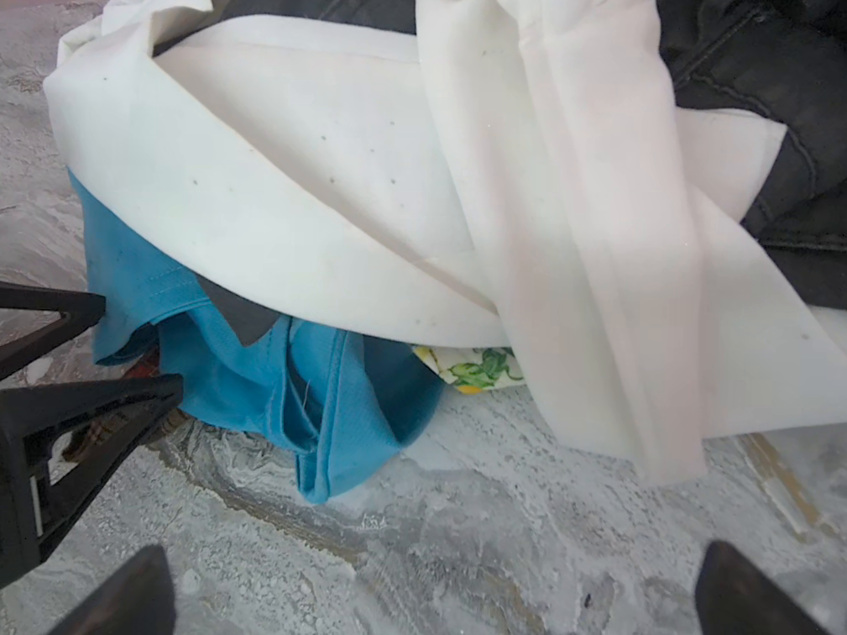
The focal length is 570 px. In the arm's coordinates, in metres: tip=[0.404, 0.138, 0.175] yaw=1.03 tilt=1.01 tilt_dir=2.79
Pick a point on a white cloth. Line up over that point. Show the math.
White cloth: pixel (472, 186)
Going straight down, the gripper lands at: (540, 584)
Error right in the picture ≈ 0.003 m
Error up in the picture ≈ 0.106 m
Picture right, in the arm's axes = (cos(yaw), sin(yaw)) = (cos(1.03), sin(1.03)) = (0.515, 0.857)
Picture up, in the arm's axes = (-sin(yaw), cos(yaw)) = (-0.857, 0.515)
Move = error right * picture right + error up * picture up = 0.003 * (0.515, 0.857) + 0.106 * (-0.857, 0.515) = (-0.089, 0.057) m
Target = tip + move = (0.404, 0.138) + (-0.089, 0.057) = (0.315, 0.195) m
Length of the move = sqrt((-0.089)^2 + 0.057^2) = 0.106 m
Lined up before moving (within 0.02 m)? 0.106 >= 0.02, so no
